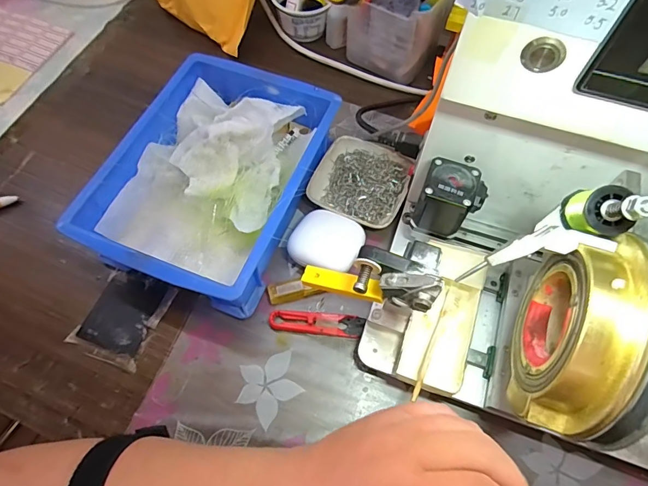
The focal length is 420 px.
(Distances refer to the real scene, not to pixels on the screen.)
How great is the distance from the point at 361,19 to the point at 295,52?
0.355 ft

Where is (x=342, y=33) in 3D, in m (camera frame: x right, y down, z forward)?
(0.024, -0.272, 0.545)

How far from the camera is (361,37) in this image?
525mm

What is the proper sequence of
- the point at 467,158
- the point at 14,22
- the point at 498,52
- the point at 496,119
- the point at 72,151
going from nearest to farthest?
the point at 498,52 < the point at 496,119 < the point at 467,158 < the point at 72,151 < the point at 14,22

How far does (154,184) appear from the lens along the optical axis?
0.433m

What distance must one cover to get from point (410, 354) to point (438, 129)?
18.9 cm

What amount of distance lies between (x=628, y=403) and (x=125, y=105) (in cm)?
60.0

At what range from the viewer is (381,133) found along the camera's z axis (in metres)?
0.430

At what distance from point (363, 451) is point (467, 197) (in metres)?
0.214

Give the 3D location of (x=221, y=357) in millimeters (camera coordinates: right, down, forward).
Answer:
(-95, 106, 387)

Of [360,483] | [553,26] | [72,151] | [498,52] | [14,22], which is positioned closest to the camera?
[360,483]

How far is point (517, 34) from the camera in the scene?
218mm

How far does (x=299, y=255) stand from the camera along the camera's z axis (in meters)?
0.408

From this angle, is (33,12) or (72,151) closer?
(72,151)

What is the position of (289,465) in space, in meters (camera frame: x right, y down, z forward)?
(-0.018, 0.116, 0.219)

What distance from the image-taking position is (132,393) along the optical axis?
37.4cm

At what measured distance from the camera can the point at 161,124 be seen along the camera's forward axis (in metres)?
0.433

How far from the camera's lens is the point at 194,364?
0.383 metres

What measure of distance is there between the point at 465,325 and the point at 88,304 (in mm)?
359

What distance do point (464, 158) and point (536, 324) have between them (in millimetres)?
151

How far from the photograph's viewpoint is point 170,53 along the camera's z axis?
0.581 meters

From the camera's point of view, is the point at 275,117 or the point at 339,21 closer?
the point at 275,117

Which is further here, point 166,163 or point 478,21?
point 166,163
